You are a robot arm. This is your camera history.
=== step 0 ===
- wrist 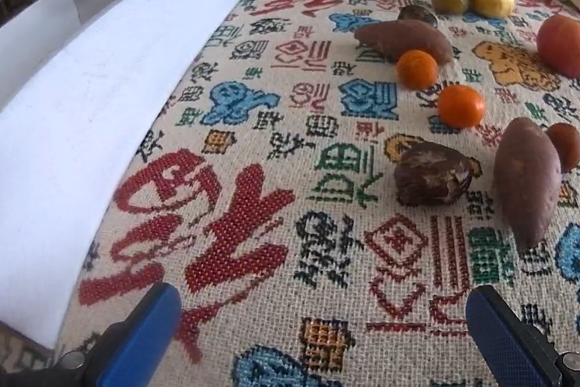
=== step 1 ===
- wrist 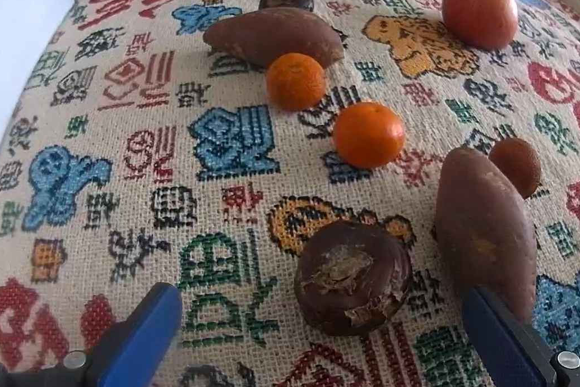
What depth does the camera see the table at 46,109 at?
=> 17.5 centimetres
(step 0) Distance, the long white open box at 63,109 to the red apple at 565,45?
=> 38.9 centimetres
